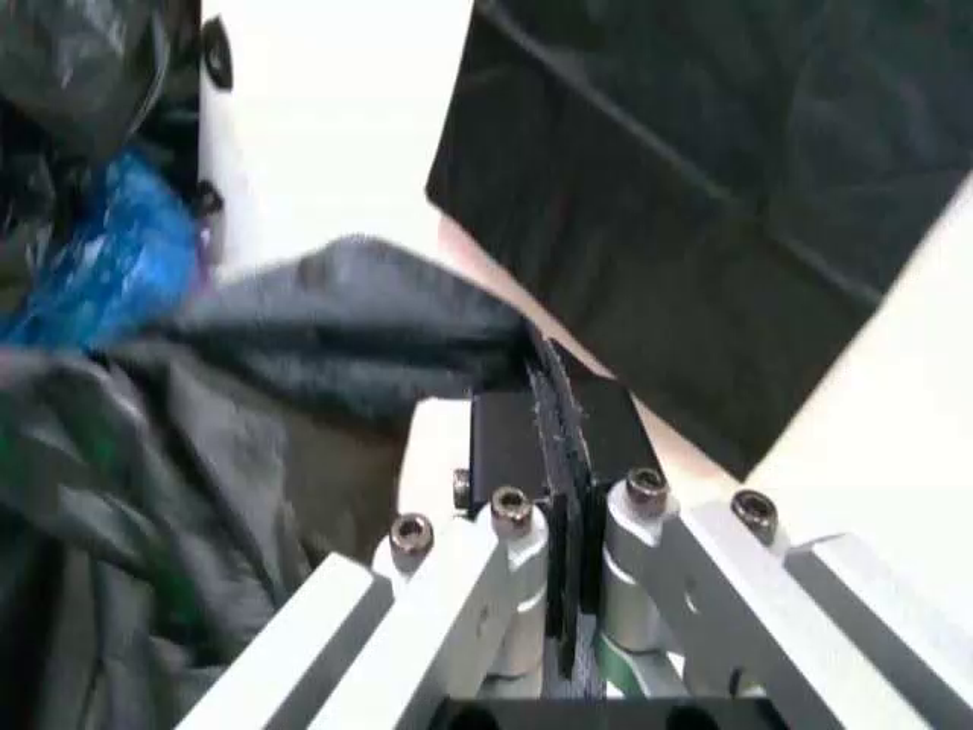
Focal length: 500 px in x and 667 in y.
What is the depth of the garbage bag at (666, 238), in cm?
32.0
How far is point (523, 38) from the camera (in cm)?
35.3
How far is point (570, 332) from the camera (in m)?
0.383
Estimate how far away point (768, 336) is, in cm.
30.4
